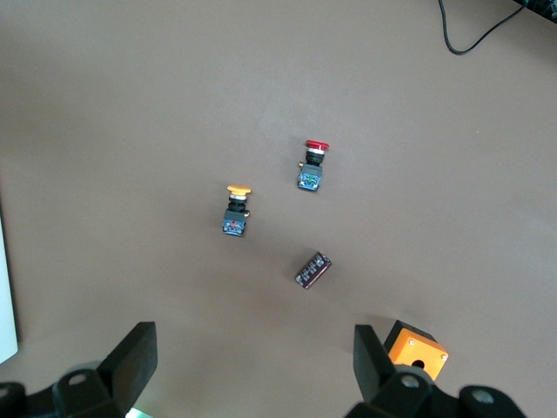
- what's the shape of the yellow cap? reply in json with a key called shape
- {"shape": "round"}
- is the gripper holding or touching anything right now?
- no, the gripper is open and isn't holding anything.
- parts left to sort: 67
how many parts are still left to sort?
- there are 67 parts left to sort.
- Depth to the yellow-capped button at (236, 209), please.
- roughly 21.7in
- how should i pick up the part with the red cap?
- grip it gently by the sides of its body so you don't press the red cap.
